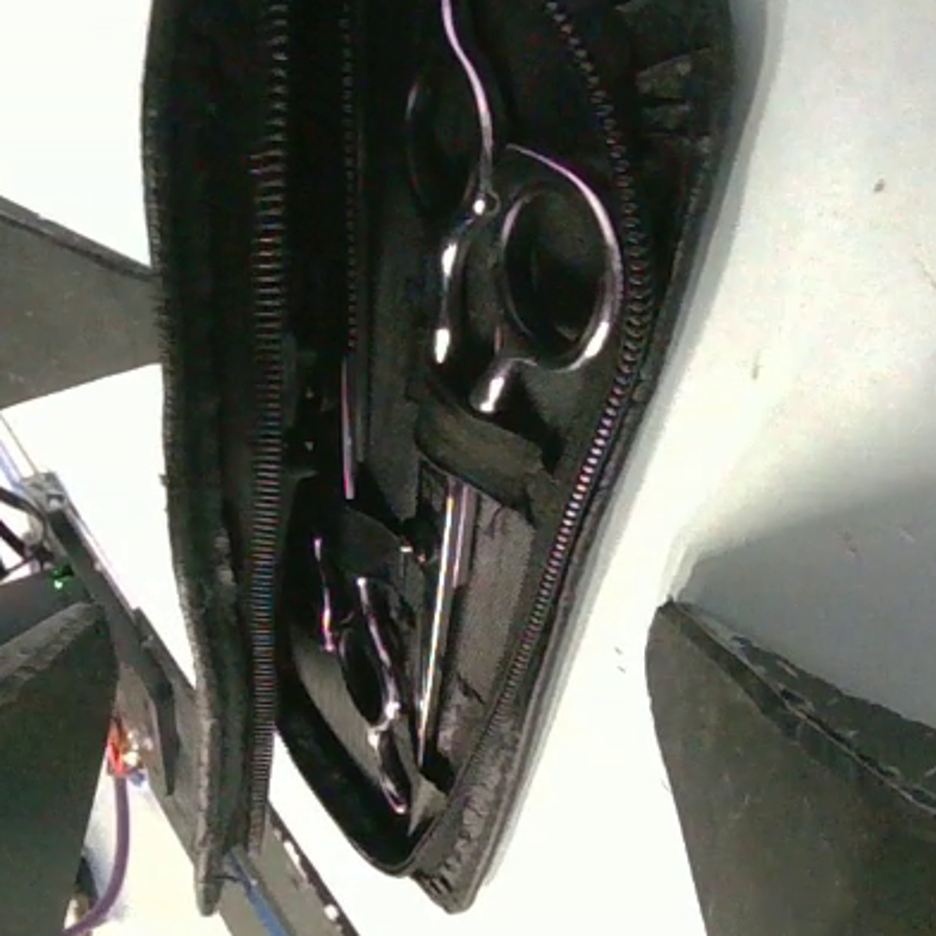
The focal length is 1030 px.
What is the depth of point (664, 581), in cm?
15.1
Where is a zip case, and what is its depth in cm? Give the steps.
Pixel: (438, 91)
Opposite edges: (168, 417), (638, 417)
Apparent size = 638 - 168 = 470 px
Physical size ~ 6.4 cm
Depth = focal length * physical size / apparent size = 1030 * 6.4 / 470 = 14.0 cm
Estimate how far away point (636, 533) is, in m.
0.15
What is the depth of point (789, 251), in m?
0.12
